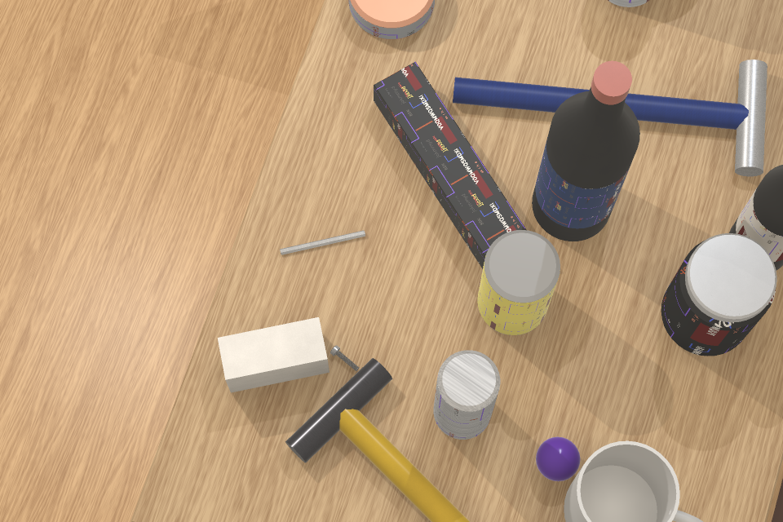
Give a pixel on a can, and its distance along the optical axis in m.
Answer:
[466, 394], 1.385 m

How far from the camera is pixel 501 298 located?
1431mm

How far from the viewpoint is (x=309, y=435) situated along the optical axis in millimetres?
1483

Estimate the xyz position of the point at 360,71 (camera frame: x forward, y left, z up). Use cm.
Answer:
(161.5, 3.1, 18.5)

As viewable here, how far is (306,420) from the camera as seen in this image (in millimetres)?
1514

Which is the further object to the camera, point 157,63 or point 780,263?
point 157,63

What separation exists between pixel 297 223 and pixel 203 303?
2.628 ft

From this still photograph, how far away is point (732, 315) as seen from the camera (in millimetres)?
1411

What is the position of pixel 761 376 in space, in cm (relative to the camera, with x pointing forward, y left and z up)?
(152.7, -34.2, -10.7)

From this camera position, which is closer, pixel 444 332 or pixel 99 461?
pixel 444 332

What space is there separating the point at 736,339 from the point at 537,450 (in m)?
0.203

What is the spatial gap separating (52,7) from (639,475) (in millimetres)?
1353

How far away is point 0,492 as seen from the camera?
7.435ft

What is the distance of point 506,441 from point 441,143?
0.932 feet

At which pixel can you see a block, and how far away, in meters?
(273, 355), 1.477 meters

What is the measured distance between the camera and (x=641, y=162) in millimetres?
1588

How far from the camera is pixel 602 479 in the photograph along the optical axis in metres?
1.495

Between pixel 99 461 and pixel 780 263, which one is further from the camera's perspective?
pixel 99 461

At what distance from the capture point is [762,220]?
1.443 metres
